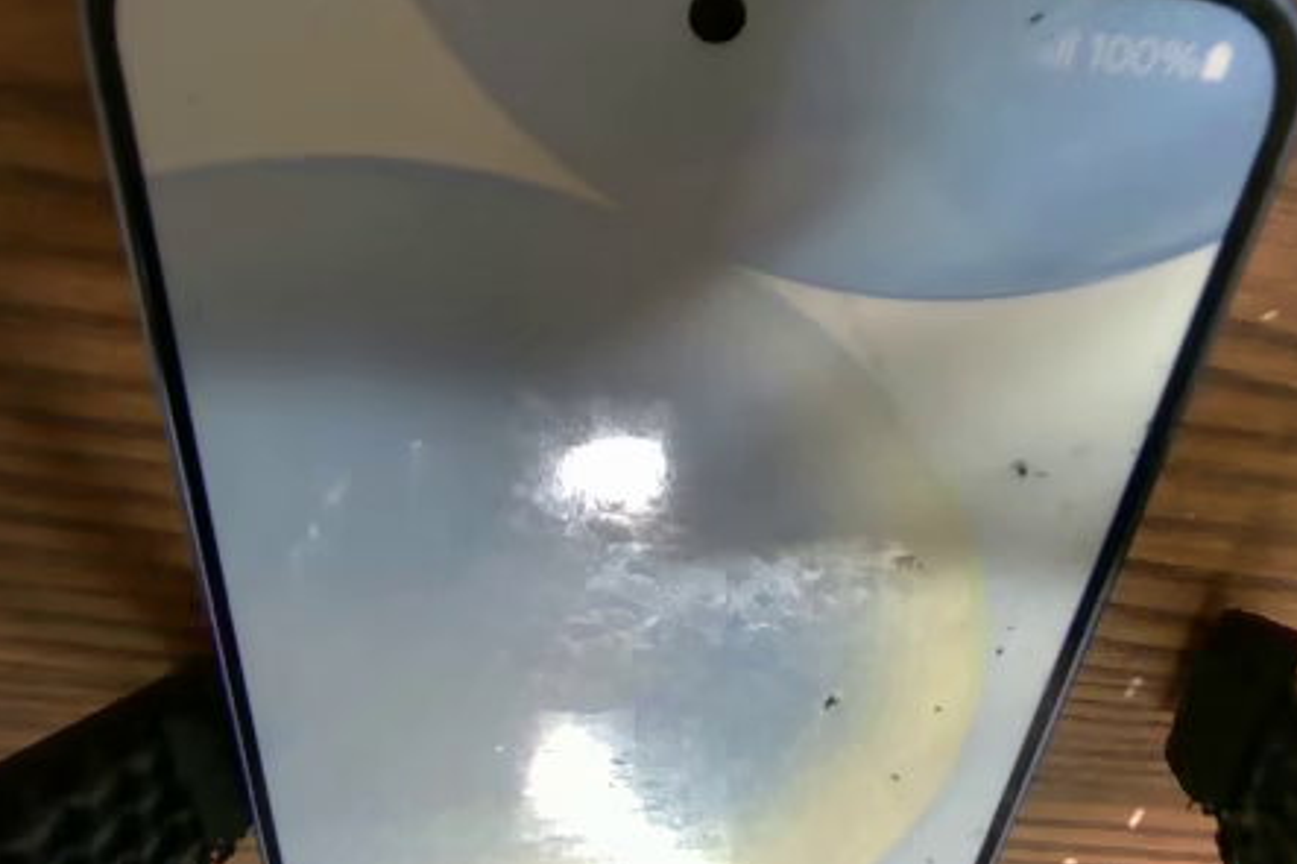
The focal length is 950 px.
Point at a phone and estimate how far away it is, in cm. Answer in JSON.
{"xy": [689, 229], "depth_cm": 6.5}
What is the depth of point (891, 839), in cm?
10.2
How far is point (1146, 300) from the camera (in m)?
0.069
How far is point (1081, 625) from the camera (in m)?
0.086
